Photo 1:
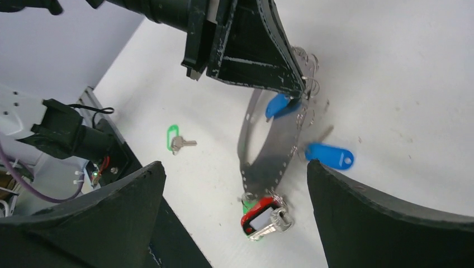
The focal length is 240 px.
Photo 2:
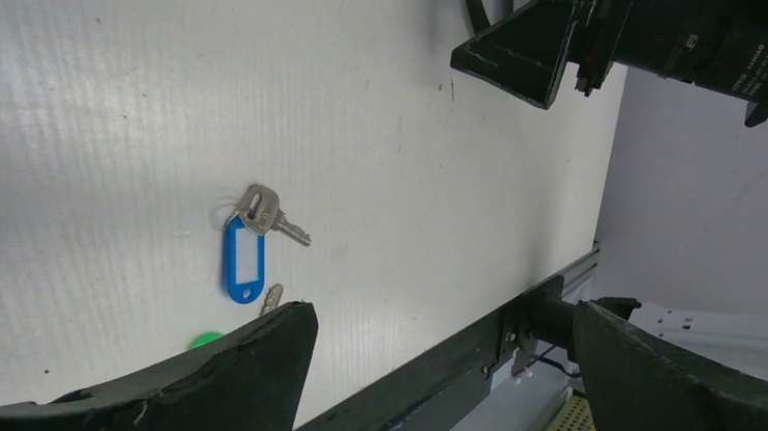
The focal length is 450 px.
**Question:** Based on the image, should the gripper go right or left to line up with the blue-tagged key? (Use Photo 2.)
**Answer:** left

